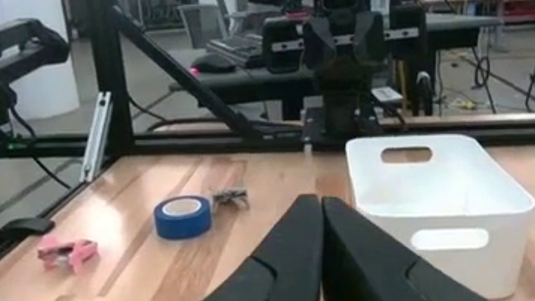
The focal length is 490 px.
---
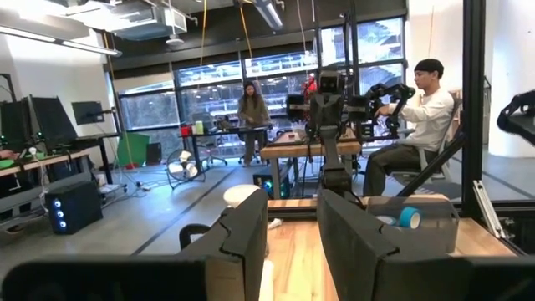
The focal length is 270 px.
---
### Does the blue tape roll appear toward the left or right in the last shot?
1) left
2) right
2)

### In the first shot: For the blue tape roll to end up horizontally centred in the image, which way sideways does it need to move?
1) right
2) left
1)

